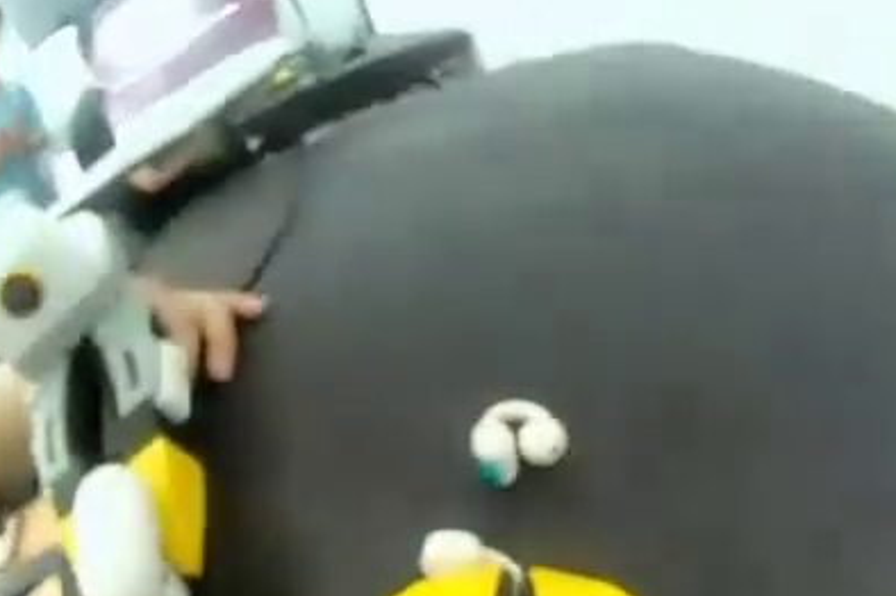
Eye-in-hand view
How wide is the small white earphone at column 519, row 431 where the fingers would close on it?
[A] 0.056 m [B] 0.012 m [C] 0.026 m
C
Find the distance between the small white earphone at column 519, row 431 and the camera.
[A] 0.036 m [B] 0.148 m [C] 0.073 m
B
